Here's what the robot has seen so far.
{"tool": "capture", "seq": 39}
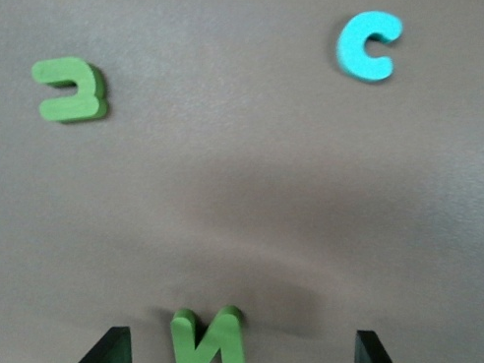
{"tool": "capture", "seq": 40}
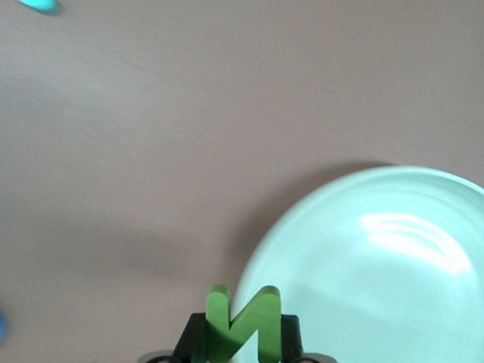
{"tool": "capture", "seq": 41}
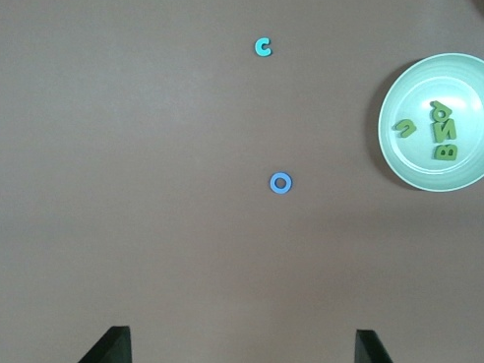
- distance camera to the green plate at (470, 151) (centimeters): 56.2
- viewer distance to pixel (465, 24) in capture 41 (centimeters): 54.0
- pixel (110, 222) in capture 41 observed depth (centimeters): 63.0
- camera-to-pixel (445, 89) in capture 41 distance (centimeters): 55.2
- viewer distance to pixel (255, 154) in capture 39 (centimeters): 15.9
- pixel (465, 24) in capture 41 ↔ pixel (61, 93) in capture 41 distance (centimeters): 60.7
